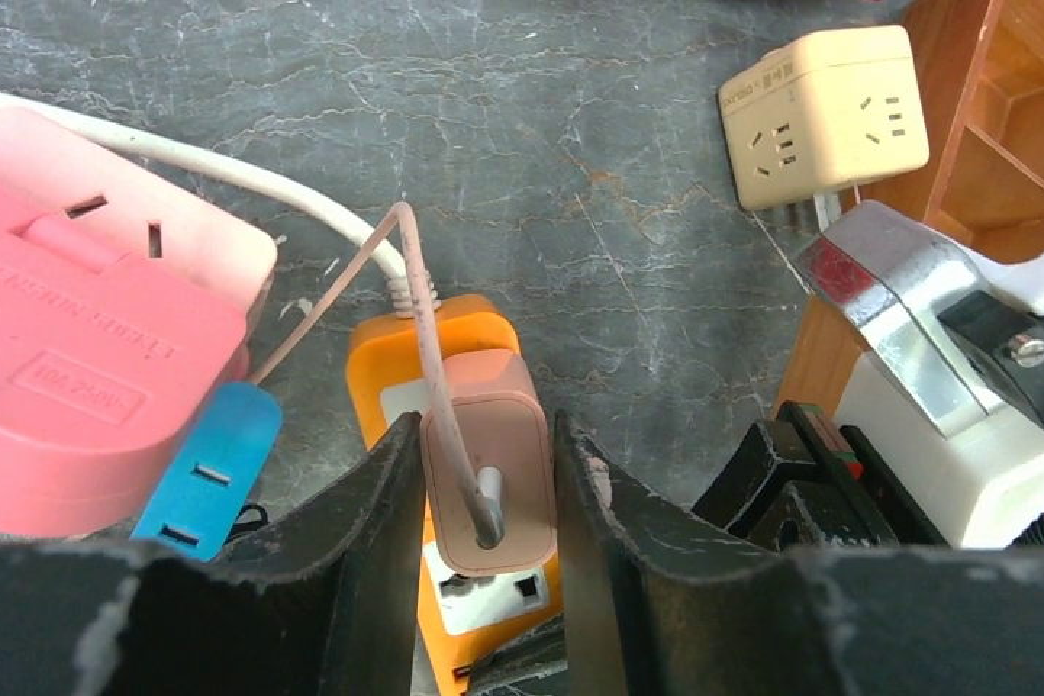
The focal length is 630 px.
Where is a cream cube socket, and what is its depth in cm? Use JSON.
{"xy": [819, 109], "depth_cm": 23.2}
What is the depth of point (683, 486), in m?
0.272
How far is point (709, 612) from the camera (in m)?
0.046
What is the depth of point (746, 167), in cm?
27.1
